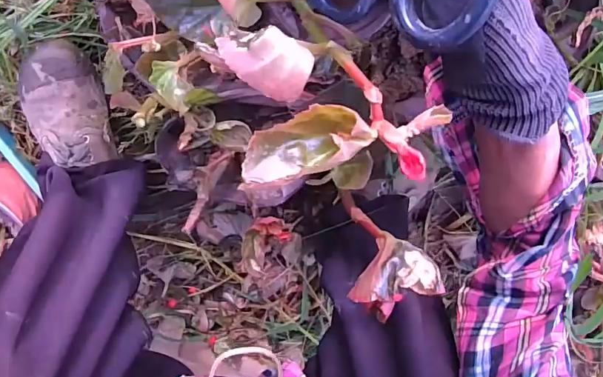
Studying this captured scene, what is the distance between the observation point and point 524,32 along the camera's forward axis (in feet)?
0.543

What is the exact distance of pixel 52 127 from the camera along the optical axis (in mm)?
408

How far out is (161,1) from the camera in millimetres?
267

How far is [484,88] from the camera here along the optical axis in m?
0.193

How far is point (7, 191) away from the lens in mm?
429

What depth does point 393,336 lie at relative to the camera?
281 millimetres

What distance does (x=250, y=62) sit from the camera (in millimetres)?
175
